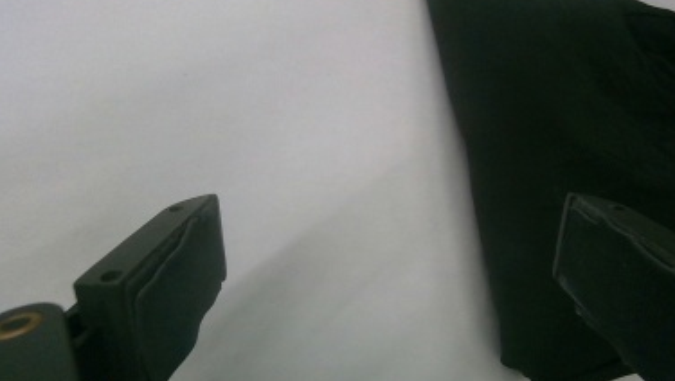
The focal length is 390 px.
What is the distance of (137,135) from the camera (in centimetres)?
15.2

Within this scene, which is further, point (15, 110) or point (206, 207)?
point (15, 110)

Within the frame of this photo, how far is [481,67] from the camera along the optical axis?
202 millimetres

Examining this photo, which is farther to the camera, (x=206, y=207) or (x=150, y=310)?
(x=206, y=207)

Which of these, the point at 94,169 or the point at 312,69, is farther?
the point at 312,69

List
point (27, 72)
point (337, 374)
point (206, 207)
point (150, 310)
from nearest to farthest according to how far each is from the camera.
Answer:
point (150, 310) < point (206, 207) < point (337, 374) < point (27, 72)

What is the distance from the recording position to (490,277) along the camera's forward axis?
153mm

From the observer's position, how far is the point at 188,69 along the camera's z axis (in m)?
0.171

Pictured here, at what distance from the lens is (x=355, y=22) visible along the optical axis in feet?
0.678

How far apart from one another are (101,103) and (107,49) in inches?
1.12

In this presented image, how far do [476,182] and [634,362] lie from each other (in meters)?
0.111

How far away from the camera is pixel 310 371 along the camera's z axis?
0.126m

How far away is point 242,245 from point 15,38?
12.6 centimetres

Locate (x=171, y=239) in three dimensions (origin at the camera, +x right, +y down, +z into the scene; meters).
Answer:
(-0.032, 0.010, 0.077)

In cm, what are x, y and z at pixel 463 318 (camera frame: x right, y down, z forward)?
(4.7, 4.8, 14.4)

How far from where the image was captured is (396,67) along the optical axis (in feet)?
0.648

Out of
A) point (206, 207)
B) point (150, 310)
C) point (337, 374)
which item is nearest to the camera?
point (150, 310)

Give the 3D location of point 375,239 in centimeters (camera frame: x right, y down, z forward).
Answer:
(1.5, 1.9, 15.1)

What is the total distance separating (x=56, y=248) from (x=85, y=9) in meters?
0.111

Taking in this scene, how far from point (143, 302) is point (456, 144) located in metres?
0.152

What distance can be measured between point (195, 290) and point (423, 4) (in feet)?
0.686

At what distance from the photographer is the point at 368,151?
17.0 centimetres

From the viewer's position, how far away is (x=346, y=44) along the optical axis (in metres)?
0.198
